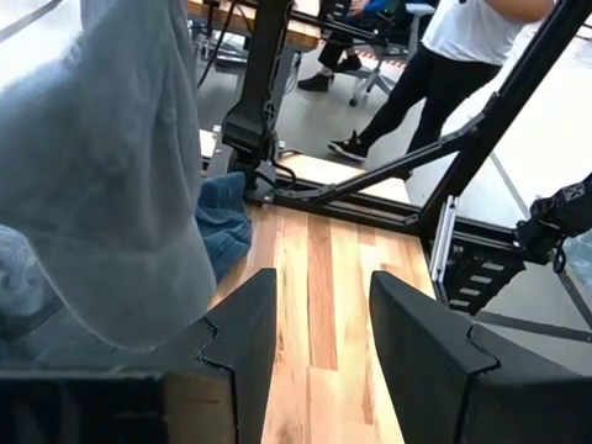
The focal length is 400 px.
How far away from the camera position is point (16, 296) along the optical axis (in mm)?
282

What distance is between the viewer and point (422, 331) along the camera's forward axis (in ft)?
0.241

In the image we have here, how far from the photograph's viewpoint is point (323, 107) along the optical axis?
3060 mm

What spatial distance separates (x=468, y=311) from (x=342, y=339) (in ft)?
1.599

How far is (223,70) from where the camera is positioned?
2932 mm

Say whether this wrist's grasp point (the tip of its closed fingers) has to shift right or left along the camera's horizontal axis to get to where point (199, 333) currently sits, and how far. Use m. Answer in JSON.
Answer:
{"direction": "left", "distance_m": 0.025}

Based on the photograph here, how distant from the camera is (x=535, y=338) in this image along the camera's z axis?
1946 millimetres

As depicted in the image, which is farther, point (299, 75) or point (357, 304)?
point (299, 75)

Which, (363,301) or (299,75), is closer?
(363,301)

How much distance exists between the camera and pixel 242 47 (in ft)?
9.853

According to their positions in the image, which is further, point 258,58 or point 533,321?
point 533,321

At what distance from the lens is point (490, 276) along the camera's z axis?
0.851 m

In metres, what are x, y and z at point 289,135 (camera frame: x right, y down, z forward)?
(-0.047, -0.577, 2.656)

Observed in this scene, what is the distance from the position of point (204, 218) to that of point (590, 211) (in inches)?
27.59

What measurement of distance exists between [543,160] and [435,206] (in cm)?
290.6

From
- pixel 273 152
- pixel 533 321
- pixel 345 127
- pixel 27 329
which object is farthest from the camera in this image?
pixel 345 127

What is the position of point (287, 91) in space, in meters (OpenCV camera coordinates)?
(-0.064, -1.009, 3.102)

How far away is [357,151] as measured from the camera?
2.576 m

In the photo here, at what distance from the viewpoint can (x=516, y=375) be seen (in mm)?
57

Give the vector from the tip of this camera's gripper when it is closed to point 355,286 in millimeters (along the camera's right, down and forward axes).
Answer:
(90, 86, 547)

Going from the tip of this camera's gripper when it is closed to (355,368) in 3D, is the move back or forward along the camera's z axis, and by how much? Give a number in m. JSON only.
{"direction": "forward", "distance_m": 0.437}

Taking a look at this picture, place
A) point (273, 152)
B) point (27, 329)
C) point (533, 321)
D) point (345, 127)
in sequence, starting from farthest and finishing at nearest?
1. point (345, 127)
2. point (533, 321)
3. point (273, 152)
4. point (27, 329)

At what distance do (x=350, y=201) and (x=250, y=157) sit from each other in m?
0.231

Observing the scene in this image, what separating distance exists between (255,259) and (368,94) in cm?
297.3

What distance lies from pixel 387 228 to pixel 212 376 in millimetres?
764

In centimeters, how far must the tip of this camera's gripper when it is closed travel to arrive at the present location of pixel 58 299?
26.3

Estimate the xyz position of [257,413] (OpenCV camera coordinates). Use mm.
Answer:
(-8, 37, 77)
